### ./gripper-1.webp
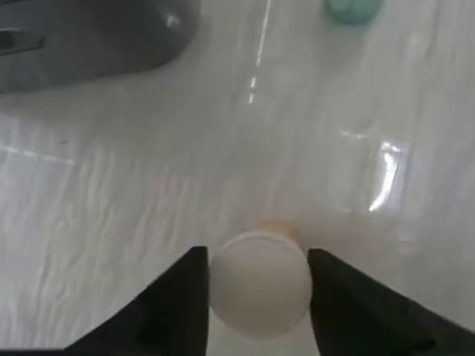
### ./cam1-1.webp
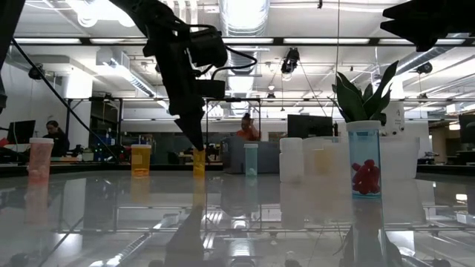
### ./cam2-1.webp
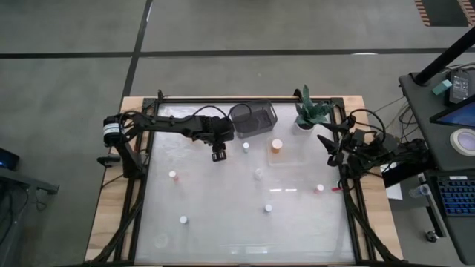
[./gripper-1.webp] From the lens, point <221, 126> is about one hundred sixty-four millimetres away.
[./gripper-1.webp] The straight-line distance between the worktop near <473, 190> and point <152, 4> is one hundred twenty-nine millimetres.
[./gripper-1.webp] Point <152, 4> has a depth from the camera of one hundred twenty-four millimetres.
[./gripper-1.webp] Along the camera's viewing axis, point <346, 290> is eighty millimetres out.
